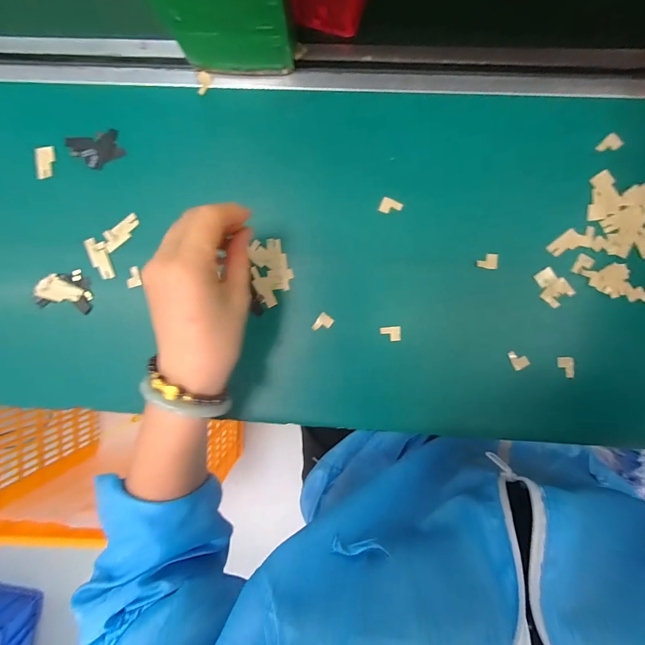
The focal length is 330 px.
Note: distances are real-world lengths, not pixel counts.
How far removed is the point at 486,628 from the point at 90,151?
1.523 ft

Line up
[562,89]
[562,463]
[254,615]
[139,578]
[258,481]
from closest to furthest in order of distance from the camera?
[254,615], [139,578], [562,89], [562,463], [258,481]

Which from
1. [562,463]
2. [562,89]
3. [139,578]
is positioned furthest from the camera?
[562,463]

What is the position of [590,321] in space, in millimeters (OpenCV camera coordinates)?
(243, -1, 302)

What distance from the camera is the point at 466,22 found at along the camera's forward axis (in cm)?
30.2

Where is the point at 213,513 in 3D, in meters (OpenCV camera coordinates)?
(-0.097, 0.170, 0.297)

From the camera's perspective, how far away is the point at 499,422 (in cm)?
34.8

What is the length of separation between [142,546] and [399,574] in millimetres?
192

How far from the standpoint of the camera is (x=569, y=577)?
19.6 centimetres

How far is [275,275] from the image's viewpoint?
30.5 centimetres

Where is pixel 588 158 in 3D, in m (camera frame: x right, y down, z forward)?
(0.231, -0.143, 0.290)

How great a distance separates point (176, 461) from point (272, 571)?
4.00 inches

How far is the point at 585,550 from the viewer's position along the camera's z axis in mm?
206

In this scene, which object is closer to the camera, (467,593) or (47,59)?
(467,593)

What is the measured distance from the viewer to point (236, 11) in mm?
233

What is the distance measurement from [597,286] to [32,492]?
3.827 ft

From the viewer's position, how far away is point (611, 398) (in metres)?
0.312

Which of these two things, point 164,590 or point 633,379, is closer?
point 164,590

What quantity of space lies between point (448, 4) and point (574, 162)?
17.9 cm

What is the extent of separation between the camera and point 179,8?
0.233 metres

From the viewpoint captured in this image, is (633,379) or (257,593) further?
(633,379)

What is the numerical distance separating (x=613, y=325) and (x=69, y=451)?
1180 mm

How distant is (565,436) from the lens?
321 millimetres
